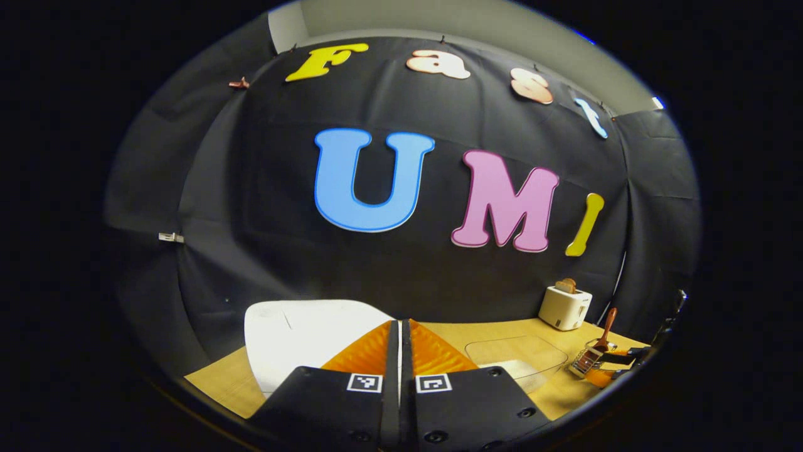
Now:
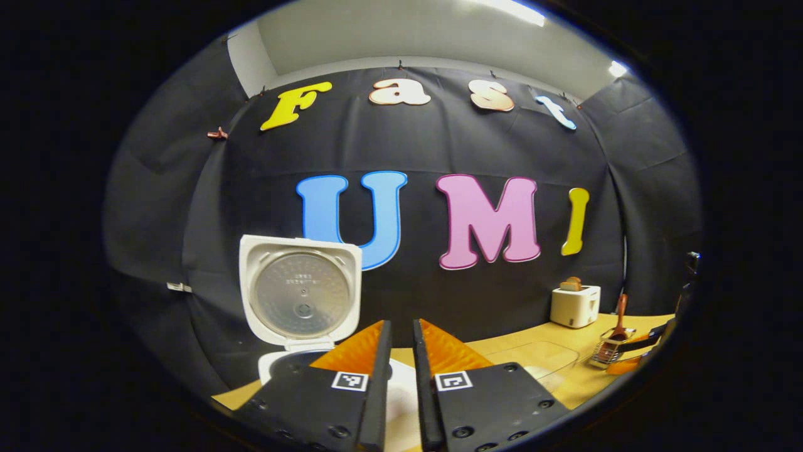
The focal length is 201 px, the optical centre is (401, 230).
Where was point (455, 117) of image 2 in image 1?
[492, 97]
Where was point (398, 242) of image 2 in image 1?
[414, 207]
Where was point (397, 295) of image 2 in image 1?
[400, 263]
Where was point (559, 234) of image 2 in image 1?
[568, 234]
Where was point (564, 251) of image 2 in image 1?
[568, 251]
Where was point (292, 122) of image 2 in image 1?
[321, 75]
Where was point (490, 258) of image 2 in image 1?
[501, 242]
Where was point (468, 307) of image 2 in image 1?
[467, 287]
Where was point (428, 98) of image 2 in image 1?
[467, 74]
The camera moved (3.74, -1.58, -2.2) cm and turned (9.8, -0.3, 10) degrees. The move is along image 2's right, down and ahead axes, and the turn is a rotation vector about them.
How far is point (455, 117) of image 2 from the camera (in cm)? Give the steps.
Match in image 1: (492, 97)
Lens distortion: too large to triangulate
Depth by eye ≈ 61.6 cm
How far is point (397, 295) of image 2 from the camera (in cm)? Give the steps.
Match in image 1: (400, 263)
Lens distortion: too large to triangulate
Depth by eye ≈ 54.8 cm
